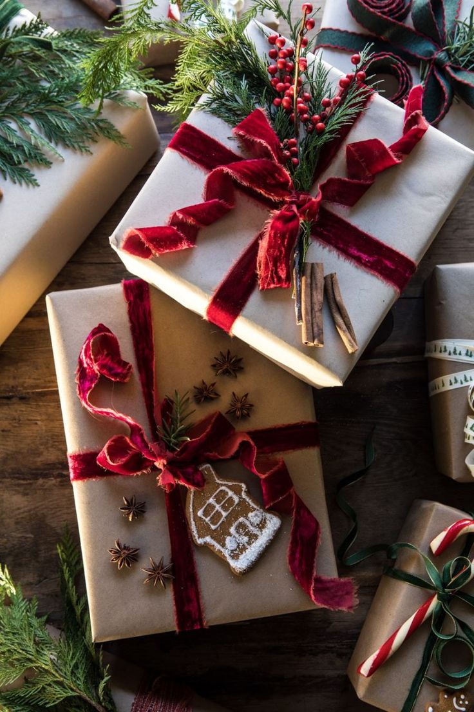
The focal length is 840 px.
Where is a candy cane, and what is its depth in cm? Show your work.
Pixel: (397, 638)
Edges: (361, 674), (436, 594)
Span in the image = √((436 - 361)² + (674 - 594)²) = 110 px
Physical span ≈ 10.1 cm
Distance = focal length × physical span / span in the image = 840 × 10.1 / 110 = 77.1 cm
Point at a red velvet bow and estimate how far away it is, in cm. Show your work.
Pixel: (190, 459)
Edges: (85, 342), (330, 607)
Span in the image = √((330 - 85)² + (607 - 342)²) = 361 px
Physical span ≈ 32.7 cm
Distance = focal length × physical span / span in the image = 840 × 32.7 / 361 = 76.1 cm
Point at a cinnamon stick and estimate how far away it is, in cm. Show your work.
Pixel: (340, 313)
Edges: (327, 274), (353, 353)
Span in the image = √((353 - 327)² + (353 - 274)²) = 83 px
Physical span ≈ 6.9 cm
Distance = focal length × physical span / span in the image = 840 × 6.9 / 83 = 69.8 cm
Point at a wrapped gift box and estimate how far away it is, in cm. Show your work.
Pixel: (151, 529)
Edges: (117, 284), (217, 623)
Span in the image = √((217 - 117)² + (623 - 284)²) = 353 px
Physical span ≈ 32.8 cm
Distance = focal length × physical span / span in the image = 840 × 32.8 / 353 = 78.1 cm
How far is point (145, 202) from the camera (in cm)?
73.5
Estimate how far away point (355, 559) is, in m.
0.859
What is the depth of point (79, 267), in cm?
91.6
